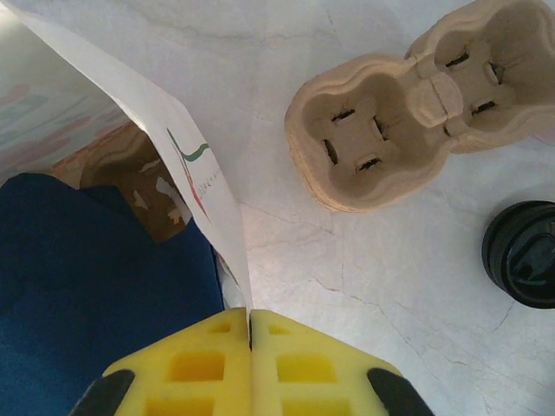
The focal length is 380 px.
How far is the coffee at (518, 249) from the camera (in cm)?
32.6
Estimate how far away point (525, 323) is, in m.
0.355
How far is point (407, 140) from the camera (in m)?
0.294
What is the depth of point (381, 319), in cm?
35.2
